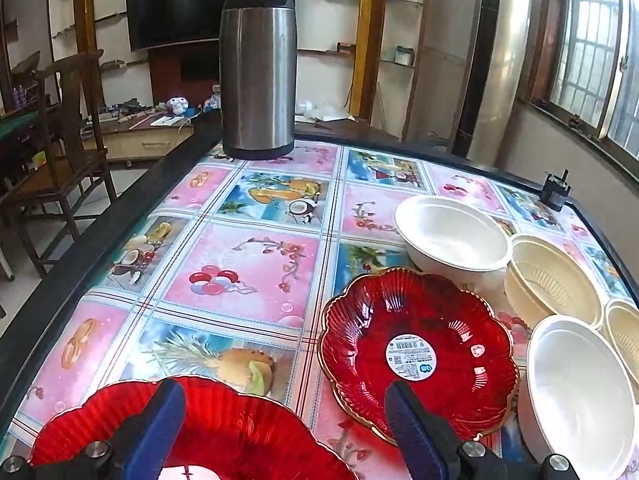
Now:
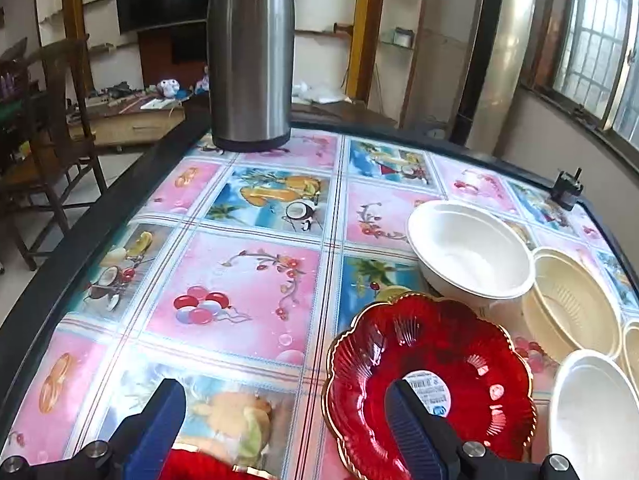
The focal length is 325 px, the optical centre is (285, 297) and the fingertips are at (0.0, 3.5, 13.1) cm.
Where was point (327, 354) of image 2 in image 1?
[323, 317]
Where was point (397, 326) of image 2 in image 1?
[384, 294]
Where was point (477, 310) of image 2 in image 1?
[460, 285]
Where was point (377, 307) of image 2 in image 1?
[366, 278]
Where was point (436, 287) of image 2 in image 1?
[419, 265]
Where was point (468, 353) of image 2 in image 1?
[451, 320]
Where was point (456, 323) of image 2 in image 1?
[439, 294]
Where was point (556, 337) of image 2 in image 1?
[536, 309]
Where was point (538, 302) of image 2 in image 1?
[519, 281]
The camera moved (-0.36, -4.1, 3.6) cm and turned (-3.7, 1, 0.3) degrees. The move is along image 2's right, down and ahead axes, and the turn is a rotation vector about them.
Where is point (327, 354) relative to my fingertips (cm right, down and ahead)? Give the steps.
Match in image 1: (323, 317)
Lens distortion: small
Without the rotation = (323, 317) rotated by (3.7, -1, -0.3) degrees = (317, 296)
Disparity in y = 296 - 354 = -58 px
Pixels from centre = 296 - 297 = -1 px
Depth = (focal length * move down - pixels from centre * move ahead) / disparity = (325 * (-4.1) - (-1) * 3.6) / (-58) = (-1332.5 - (-3.6)) / (-58) = -1328.9 / (-58) = 22.9 cm
Right of the camera = (x - centre x) * depth / focal length = (327 - 285) * 22.9 / 325 = 3.0 cm
Down from the camera = (y - centre y) * depth / focal length = (354 - 297) * 22.9 / 325 = 4.0 cm
Offset = (right, down, depth) - fingertips = (3.0, 4.0, 22.9) - (0.0, 3.5, 13.1) = (3.0, 0.5, 9.8) cm
Between the fingers? no
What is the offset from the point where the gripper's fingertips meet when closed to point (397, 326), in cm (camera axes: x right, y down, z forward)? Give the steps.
Match in image 1: (384, 294)
Lens distortion: small
Without the rotation = (384, 294) rotated by (3.7, -1, -0.3) degrees = (378, 273)
Disparity in y = 273 - 326 = -53 px
Pixels from centre = 273 - 297 = -24 px
Depth = (focal length * move down - pixels from centre * move ahead) / disparity = (325 * (-4.1) - (-24) * 3.6) / (-53) = (-1332.5 - (-86.4)) / (-53) = -1246.1 / (-53) = 23.5 cm
Right of the camera: about 8.4 cm
Down from the camera: about 2.1 cm
Offset = (right, down, depth) - fingertips = (8.4, 2.1, 23.5) - (0.0, 3.5, 13.1) = (8.4, -1.4, 10.4) cm
Between the fingers? no
